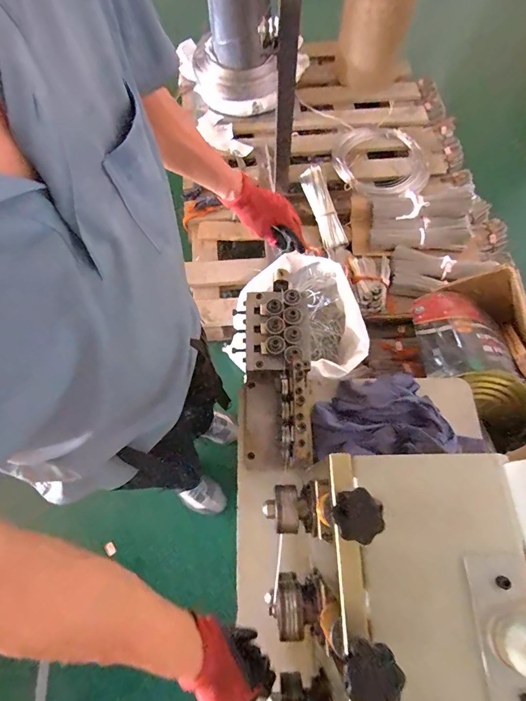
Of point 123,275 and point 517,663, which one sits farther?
point 517,663

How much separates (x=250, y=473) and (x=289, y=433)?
0.467 ft

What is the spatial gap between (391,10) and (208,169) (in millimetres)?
1696

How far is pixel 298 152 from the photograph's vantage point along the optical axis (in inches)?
63.46

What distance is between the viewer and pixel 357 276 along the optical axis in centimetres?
125.6

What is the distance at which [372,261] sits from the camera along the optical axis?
1.330 metres

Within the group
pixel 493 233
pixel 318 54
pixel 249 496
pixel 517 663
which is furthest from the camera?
pixel 318 54

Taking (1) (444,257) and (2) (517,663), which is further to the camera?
(1) (444,257)

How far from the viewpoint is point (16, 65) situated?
178 mm

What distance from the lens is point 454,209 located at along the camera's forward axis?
1.372 meters

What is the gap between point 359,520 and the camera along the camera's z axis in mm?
348

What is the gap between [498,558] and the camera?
41.0 cm

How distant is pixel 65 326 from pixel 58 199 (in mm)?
82

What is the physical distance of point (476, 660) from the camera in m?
0.370

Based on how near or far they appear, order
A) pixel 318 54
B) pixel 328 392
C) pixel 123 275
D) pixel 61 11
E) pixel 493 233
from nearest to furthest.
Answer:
1. pixel 61 11
2. pixel 123 275
3. pixel 328 392
4. pixel 493 233
5. pixel 318 54

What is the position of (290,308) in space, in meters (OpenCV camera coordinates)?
(0.050, -0.074, 0.662)

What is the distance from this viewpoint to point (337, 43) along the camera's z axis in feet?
5.516

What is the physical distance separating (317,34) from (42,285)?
2.120 meters

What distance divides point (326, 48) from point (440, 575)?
2102 mm

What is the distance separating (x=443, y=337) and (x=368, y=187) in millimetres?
760

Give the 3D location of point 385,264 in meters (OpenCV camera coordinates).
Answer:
(0.427, -0.299, 1.291)

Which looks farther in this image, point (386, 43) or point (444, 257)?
point (386, 43)

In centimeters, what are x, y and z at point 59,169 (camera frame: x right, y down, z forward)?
(-11.0, -9.7, 20.0)
